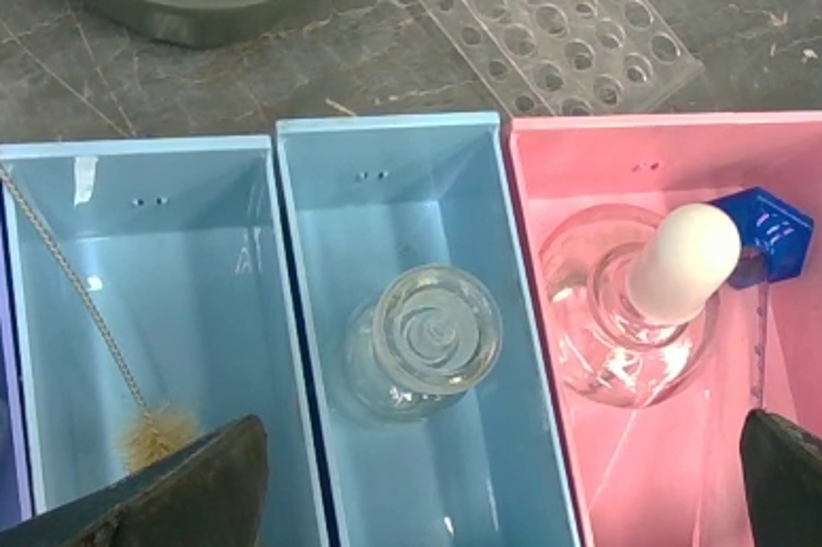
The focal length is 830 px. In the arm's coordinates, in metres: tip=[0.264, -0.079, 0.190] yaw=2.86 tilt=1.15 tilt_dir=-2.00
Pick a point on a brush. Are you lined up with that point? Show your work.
Brush: at (157, 435)
Going straight down, the gripper lands at: (360, 488)
Error right in the picture ≈ -0.071 m
Error up in the picture ≈ 0.015 m
Picture right, in the arm's axes = (cos(yaw), sin(yaw)) = (cos(2.86), sin(2.86)) = (-0.961, 0.278)
Picture up, in the arm's axes = (-sin(yaw), cos(yaw)) = (-0.278, -0.961)
Move = error right × picture right + error up × picture up = -0.071 × (-0.961, 0.278) + 0.015 × (-0.278, -0.961) = (0.064, -0.034) m
Target = tip + move = (0.264, -0.079) + (0.064, -0.034) = (0.328, -0.113) m
Distance to move = √(0.064² + (-0.034)²) = 0.072 m
Lined up (within 0.02 m)? 0.072 ≥ 0.02, so no
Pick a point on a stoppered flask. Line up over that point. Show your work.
Stoppered flask: at (649, 295)
Going straight down, the gripper lands at: (360, 488)
Error right in the picture ≈ 0.081 m
Error up in the picture ≈ 0.060 m
Picture right, in the arm's axes = (cos(yaw), sin(yaw)) = (cos(2.86), sin(2.86)) = (-0.961, 0.278)
Picture up, in the arm's axes = (-sin(yaw), cos(yaw)) = (-0.278, -0.961)
Move = error right × picture right + error up × picture up = 0.081 × (-0.961, 0.278) + 0.060 × (-0.278, -0.961) = (-0.095, -0.035) m
Target = tip + move = (0.264, -0.079) + (-0.095, -0.035) = (0.169, -0.114) m
Distance to move = √((-0.095)² + (-0.035)²) = 0.101 m
Already lined up (within 0.02 m)? 0.101 ≥ 0.02, so no
